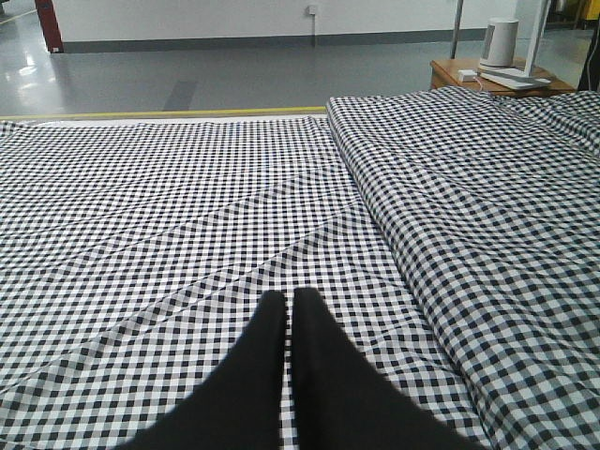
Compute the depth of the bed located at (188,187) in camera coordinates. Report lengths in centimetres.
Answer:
109.9 centimetres.
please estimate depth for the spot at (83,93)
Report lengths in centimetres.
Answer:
361.3 centimetres.
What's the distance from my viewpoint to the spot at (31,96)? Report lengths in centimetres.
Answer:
363.5 centimetres.
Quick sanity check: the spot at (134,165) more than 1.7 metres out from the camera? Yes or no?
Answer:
No.
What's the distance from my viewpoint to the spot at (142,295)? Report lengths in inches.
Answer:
30.4 inches.
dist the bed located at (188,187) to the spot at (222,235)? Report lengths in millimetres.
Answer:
230 millimetres.
